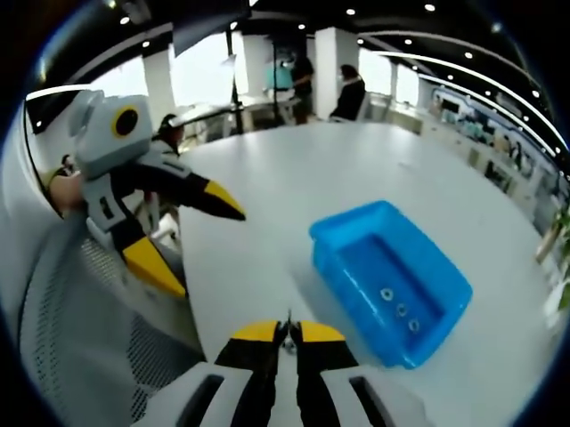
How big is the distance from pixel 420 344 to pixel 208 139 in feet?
7.889

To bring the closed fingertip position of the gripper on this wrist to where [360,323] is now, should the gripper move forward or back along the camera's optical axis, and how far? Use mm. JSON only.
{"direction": "forward", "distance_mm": 29}

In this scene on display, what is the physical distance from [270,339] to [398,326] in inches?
6.09

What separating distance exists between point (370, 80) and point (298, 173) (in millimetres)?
5110

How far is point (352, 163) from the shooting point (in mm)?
434

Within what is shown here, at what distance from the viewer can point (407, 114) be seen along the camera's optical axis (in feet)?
7.424

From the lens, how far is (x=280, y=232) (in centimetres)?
26.2

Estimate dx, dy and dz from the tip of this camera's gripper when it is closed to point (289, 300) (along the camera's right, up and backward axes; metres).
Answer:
(-0.001, -0.014, -0.063)

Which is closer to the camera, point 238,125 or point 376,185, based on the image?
point 376,185

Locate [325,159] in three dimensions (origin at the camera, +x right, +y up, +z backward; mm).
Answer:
(97, 172, -447)

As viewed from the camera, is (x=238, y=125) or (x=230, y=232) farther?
(x=238, y=125)

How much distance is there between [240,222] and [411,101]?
6.368 meters

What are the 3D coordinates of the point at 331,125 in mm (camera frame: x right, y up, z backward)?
(202, 463, -749)

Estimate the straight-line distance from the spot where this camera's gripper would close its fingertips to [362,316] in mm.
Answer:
69

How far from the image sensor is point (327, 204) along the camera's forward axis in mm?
309

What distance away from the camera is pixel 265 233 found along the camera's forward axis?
26.1 cm

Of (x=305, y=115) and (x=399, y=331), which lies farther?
(x=305, y=115)

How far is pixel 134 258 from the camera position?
0.084m

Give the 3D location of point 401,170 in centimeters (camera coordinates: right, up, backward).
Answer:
(30.3, 15.4, -42.1)

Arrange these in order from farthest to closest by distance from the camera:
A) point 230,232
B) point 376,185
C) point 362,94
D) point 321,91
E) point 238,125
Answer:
point 321,91, point 362,94, point 238,125, point 376,185, point 230,232

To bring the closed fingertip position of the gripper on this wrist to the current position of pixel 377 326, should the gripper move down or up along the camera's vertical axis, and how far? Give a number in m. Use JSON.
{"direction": "down", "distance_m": 0.019}

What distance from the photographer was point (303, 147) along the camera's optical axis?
51.6cm

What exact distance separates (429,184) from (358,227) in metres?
0.335

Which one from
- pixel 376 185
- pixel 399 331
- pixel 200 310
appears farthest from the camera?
pixel 376 185

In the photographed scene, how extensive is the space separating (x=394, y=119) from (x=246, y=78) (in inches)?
120.65

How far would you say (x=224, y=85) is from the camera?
0.624 metres

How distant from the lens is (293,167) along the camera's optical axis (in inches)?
16.18
